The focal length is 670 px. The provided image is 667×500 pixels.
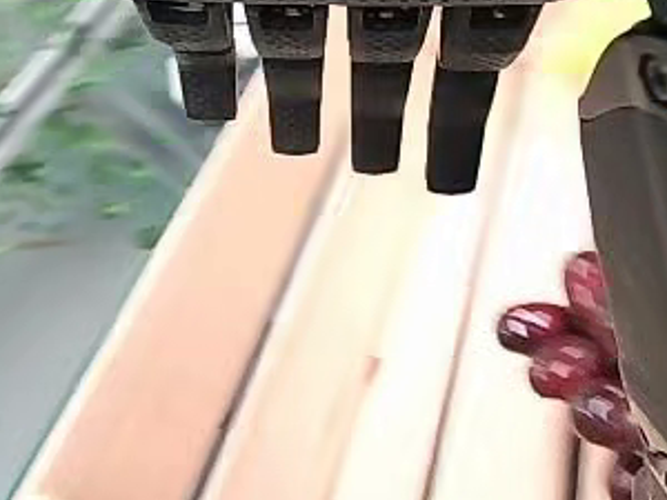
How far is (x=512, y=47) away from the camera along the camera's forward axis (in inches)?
4.44

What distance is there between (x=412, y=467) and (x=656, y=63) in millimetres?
254

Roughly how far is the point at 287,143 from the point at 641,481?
10.9cm

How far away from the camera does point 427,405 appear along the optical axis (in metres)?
0.32

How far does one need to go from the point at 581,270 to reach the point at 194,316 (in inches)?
6.96

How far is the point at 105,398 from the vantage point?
0.29 m

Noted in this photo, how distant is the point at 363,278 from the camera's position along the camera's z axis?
38.5 centimetres

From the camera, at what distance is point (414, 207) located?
396 millimetres

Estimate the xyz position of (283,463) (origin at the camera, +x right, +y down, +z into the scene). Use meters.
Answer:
(-0.024, 0.100, 0.329)

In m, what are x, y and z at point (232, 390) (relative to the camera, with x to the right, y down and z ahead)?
(-0.048, 0.066, 0.328)

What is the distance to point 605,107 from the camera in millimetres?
97

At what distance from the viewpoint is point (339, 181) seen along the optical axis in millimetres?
400

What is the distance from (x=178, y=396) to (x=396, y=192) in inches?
6.95

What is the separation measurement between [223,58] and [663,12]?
0.297ft

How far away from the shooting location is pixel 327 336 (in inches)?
14.29

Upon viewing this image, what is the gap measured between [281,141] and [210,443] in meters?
0.19

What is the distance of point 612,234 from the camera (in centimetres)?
11.2

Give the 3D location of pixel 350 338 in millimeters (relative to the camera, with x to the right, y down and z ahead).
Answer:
(9, 47, 369)
